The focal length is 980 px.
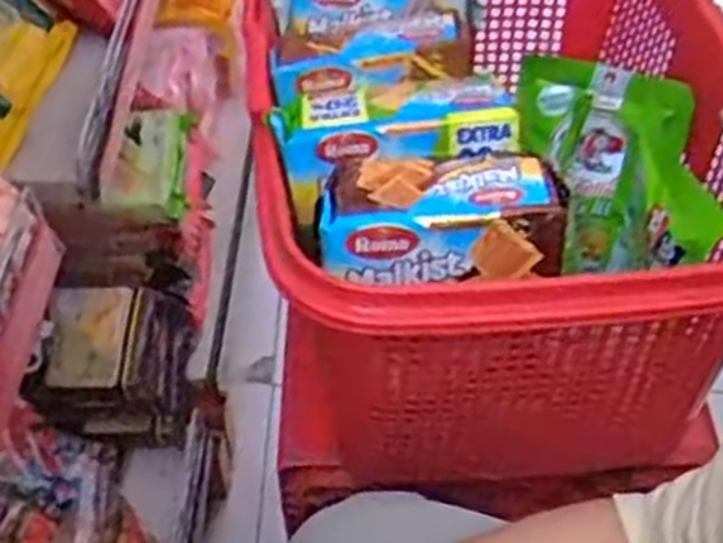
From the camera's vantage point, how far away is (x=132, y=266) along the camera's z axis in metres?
1.022

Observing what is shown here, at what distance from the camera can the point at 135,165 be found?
1.005 m

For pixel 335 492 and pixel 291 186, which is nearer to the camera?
pixel 291 186

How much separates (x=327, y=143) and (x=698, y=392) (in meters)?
0.276

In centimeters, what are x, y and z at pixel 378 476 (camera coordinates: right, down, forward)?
(1.1, 13.6, 65.0)

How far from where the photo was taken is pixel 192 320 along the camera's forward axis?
1.058m

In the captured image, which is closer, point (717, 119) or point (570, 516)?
point (570, 516)

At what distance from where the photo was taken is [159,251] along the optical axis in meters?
1.008

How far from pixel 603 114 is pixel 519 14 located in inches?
8.64

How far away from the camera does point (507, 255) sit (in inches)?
18.85

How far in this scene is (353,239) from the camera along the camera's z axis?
1.547ft

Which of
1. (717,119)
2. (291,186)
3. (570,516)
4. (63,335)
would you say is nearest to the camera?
(570,516)

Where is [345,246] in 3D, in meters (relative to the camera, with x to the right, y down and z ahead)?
(-0.008, -0.012, 0.474)

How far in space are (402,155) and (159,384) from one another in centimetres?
50.4

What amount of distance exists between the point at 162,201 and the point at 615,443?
1.753 feet

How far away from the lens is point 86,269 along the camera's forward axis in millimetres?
1033

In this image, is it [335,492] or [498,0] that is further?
[498,0]

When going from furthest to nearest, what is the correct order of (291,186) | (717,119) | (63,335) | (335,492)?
(63,335)
(335,492)
(717,119)
(291,186)

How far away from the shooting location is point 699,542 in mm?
394

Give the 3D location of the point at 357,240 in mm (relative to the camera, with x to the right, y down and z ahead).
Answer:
(-2, -15, 472)

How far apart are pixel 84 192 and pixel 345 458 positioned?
0.383m

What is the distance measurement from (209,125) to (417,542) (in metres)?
0.837

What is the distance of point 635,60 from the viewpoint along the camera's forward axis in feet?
2.360
